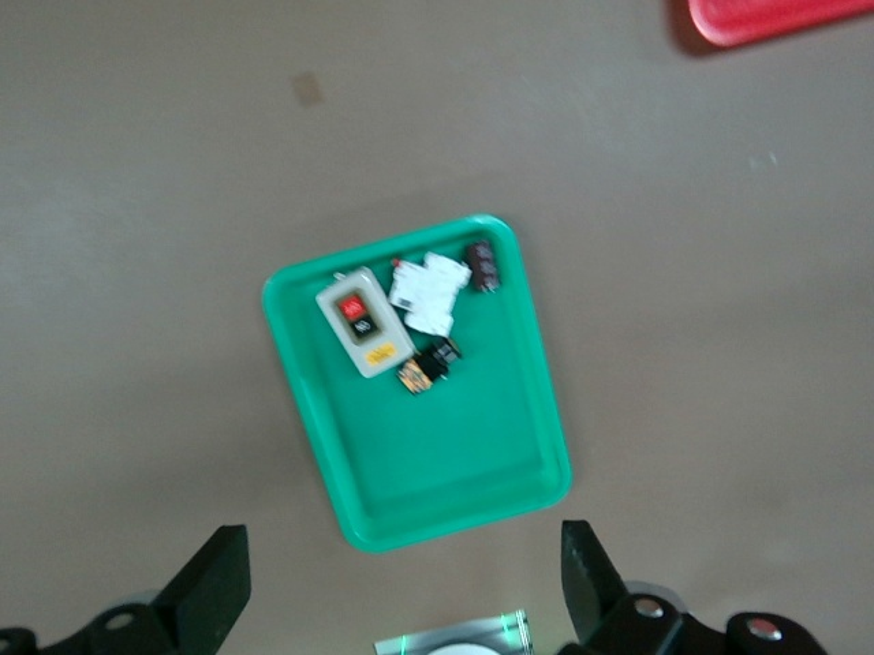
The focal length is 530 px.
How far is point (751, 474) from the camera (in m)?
0.63
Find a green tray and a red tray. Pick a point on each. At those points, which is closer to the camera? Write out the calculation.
Green tray: pixel (469, 453), depth ≈ 60.3 cm
Red tray: pixel (727, 23), depth ≈ 51.5 cm
Compare the depths: 51.5 < 60.3
Closer: red tray
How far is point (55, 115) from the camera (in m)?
0.51
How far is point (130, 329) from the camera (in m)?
0.55
